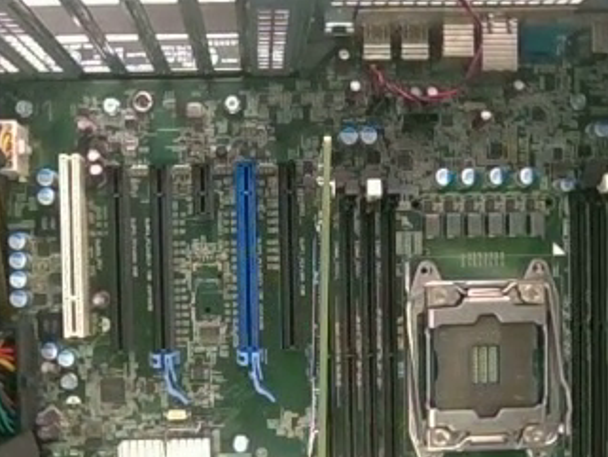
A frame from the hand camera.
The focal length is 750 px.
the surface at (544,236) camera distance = 37 centimetres.
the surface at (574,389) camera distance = 37 centimetres.
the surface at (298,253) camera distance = 36 centimetres.
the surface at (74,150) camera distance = 36 centimetres.
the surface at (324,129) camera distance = 37 centimetres.
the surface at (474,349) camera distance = 36 centimetres.
